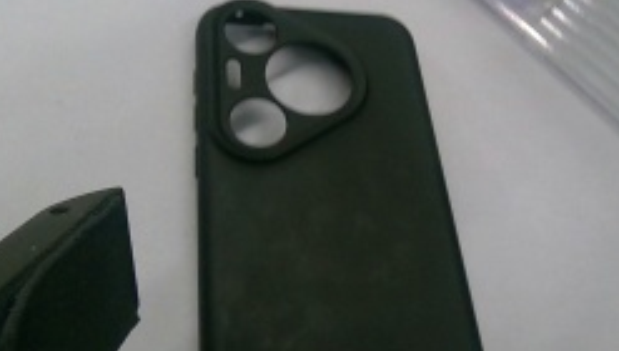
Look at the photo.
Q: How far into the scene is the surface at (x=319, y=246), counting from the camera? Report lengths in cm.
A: 15.2
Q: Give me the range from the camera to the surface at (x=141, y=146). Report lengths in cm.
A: 16.8
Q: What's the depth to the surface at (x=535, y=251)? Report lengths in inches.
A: 6.8
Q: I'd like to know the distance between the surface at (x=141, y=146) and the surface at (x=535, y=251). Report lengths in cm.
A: 13.0
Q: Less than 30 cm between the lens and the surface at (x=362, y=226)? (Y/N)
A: Y
